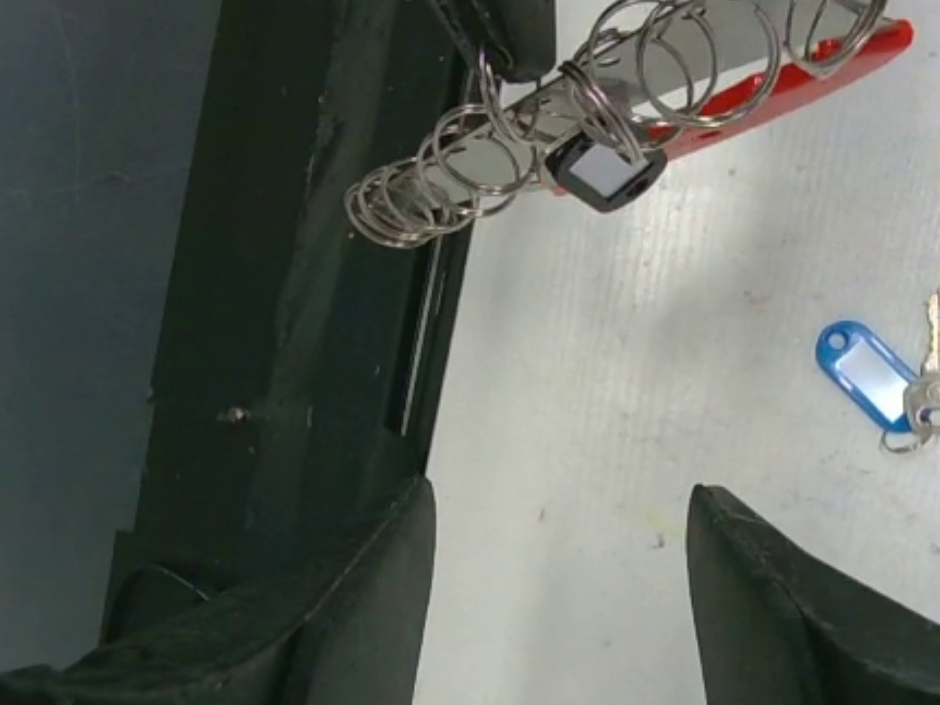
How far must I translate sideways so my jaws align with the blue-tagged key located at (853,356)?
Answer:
right by 4.2 inches
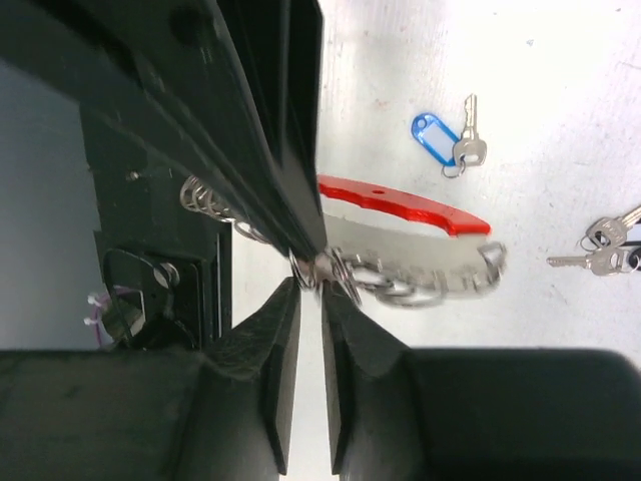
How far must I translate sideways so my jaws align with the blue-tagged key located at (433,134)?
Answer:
right by 3.6 inches
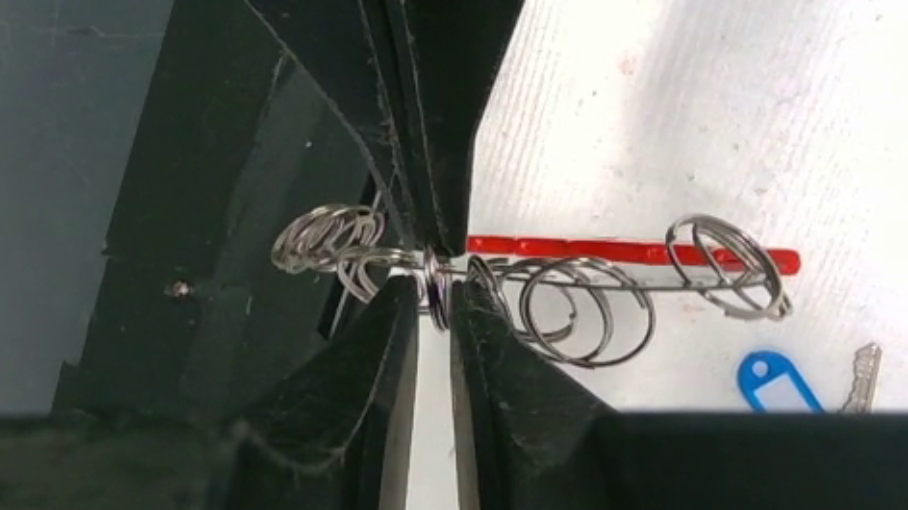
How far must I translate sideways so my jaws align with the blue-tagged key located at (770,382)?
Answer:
right by 5.0 inches
